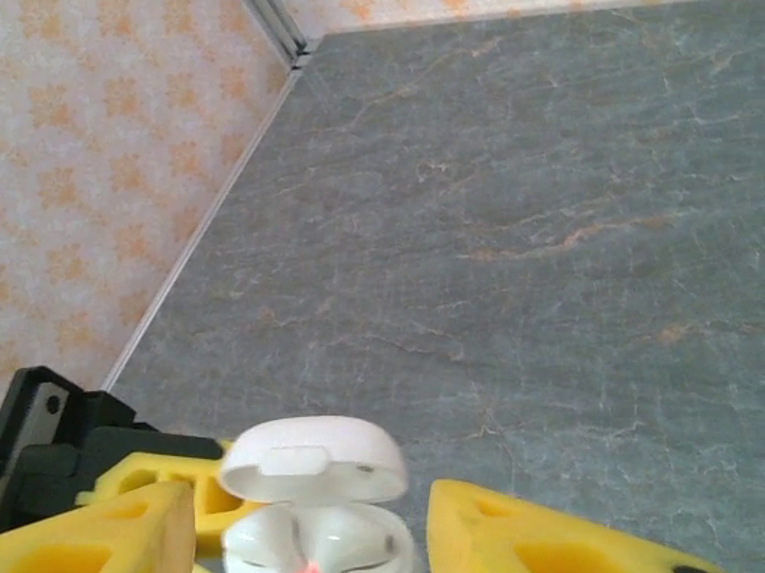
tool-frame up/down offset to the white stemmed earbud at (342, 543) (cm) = 3.0 down
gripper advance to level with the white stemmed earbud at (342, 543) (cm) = 1.8
